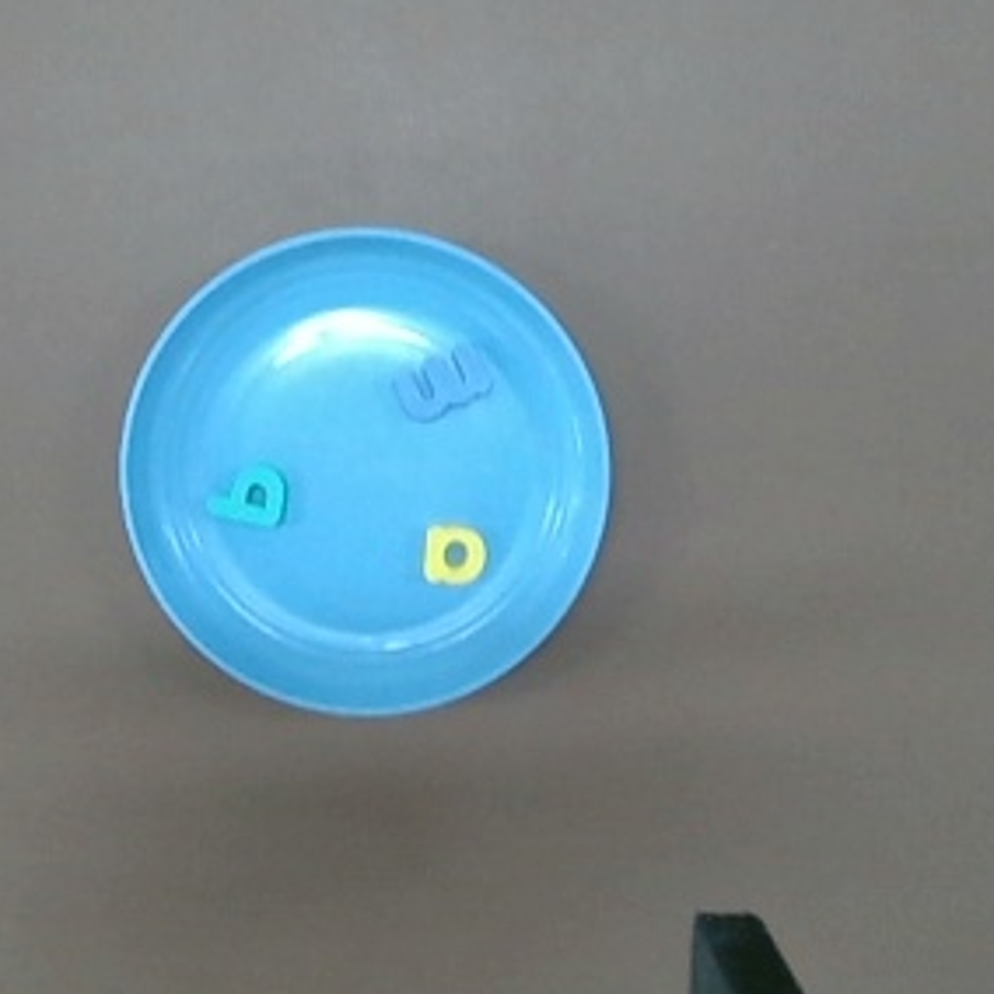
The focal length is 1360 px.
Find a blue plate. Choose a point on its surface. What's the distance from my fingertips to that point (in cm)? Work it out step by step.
Where the fingertips would meet: pixel (296, 944), depth: about 16.4 cm
Blue plate: pixel (365, 453), depth: about 56.7 cm
Ahead = object depth - fingertip depth = 56.7 - 16.4 = 40.3 cm
Right of the fingertips: about 0.4 cm
Down from the fingertips: about -5.3 cm
Total distance = sqrt(ahead^2 + right^2 + down^2) = sqrt(40.3^2 + 0.4^2 + (-5.3)^2) = 40.6 cm
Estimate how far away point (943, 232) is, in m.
0.56
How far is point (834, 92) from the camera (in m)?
0.55
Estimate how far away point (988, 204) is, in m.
0.56
